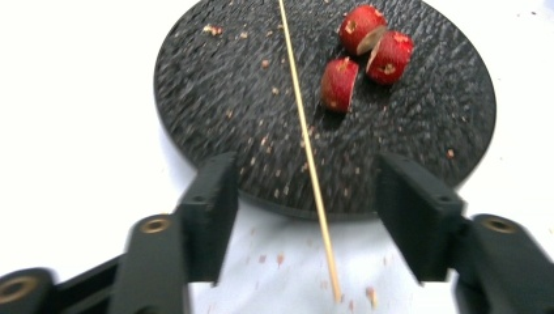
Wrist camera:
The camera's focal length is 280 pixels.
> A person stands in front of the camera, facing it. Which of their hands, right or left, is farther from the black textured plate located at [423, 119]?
right
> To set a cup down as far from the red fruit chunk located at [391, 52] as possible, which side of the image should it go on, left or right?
left
